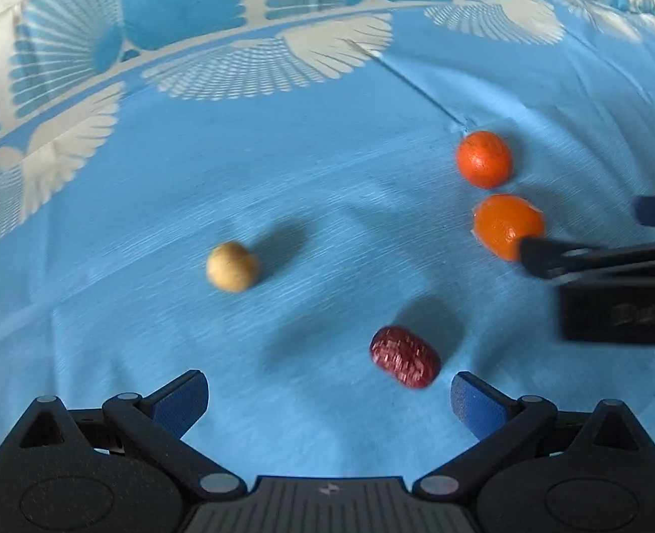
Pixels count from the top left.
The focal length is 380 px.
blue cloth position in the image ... (317,174)
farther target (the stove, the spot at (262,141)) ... Not visible
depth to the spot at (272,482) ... 59 millimeters
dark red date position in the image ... (404,356)
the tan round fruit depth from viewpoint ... 175 millimeters
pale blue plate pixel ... Not in this picture
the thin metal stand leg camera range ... Not found
